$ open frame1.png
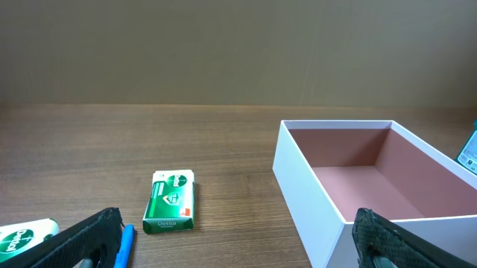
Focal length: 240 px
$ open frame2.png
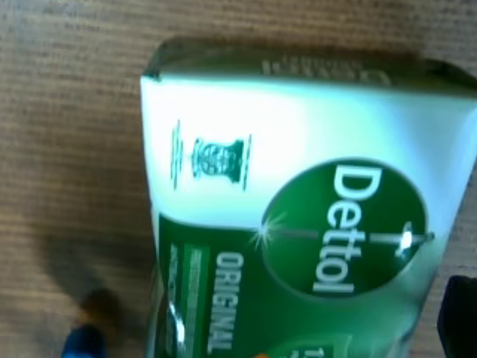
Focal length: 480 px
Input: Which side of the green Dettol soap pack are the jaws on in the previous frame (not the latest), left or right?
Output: Right
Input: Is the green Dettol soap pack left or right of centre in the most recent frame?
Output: Right
